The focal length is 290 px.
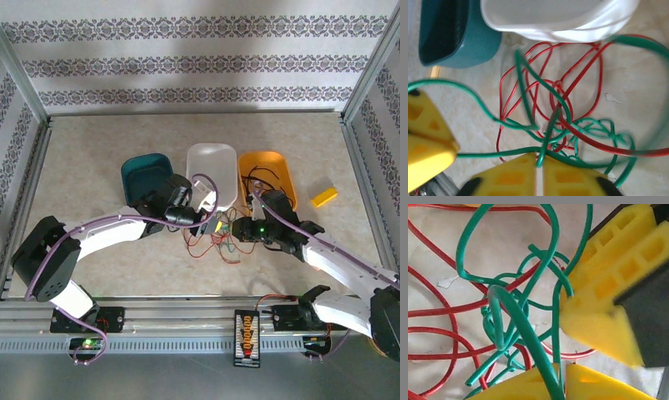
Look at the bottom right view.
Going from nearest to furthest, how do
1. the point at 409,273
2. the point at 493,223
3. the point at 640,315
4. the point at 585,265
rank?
the point at 640,315
the point at 585,265
the point at 409,273
the point at 493,223

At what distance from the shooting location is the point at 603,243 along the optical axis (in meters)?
0.132

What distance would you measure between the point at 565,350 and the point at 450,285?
10.4 centimetres

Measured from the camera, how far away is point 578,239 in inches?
10.96

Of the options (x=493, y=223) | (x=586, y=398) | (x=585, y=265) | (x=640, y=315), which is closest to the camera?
(x=586, y=398)

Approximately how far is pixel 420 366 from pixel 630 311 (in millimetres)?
140

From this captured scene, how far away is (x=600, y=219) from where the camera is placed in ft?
0.989

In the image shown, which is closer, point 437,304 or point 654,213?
point 654,213

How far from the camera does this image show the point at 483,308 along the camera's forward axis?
204 millimetres

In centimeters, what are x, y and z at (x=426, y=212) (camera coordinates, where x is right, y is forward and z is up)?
(-8.0, 20.9, 6.4)

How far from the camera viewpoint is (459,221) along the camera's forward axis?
0.220 metres

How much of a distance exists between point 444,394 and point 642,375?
0.182m

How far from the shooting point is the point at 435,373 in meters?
0.191

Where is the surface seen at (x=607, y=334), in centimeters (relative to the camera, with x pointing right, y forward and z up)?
(2.7, 11.2, -1.2)

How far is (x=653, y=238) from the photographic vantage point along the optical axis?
0.105m

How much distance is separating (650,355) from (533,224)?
0.174 metres

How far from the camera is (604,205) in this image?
310mm

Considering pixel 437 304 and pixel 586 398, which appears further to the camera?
pixel 437 304

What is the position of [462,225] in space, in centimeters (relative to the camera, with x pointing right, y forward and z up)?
(-5.8, 22.1, 5.9)

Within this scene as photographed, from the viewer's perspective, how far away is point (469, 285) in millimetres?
214

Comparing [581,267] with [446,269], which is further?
[446,269]

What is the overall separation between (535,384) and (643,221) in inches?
3.20
